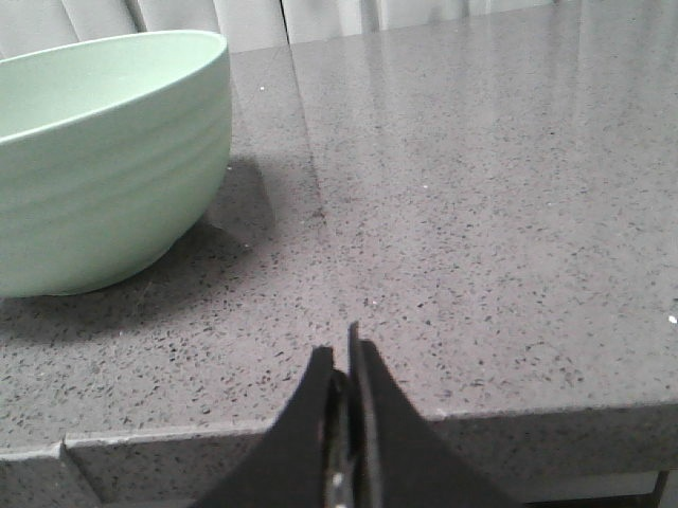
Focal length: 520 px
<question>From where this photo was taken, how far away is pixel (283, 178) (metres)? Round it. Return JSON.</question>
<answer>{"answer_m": 0.36}</answer>
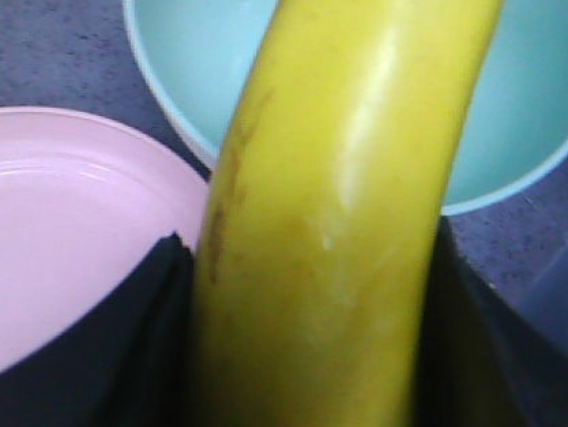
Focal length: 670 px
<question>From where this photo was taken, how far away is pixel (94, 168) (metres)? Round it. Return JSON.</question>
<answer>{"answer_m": 0.31}</answer>
